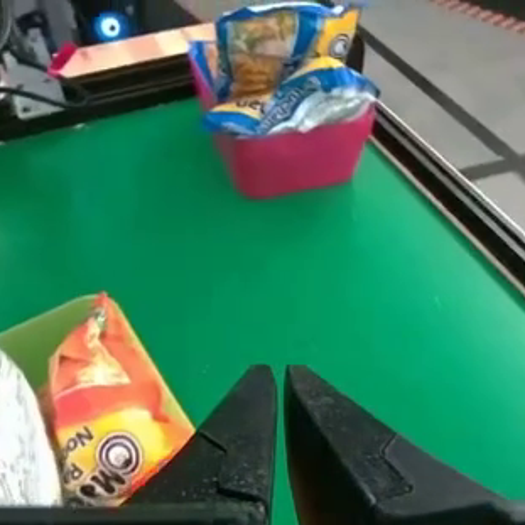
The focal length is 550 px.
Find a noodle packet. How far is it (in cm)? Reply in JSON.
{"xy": [122, 424], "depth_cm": 26.7}
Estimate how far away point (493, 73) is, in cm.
227.1
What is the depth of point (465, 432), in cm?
33.6
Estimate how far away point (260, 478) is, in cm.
6.4
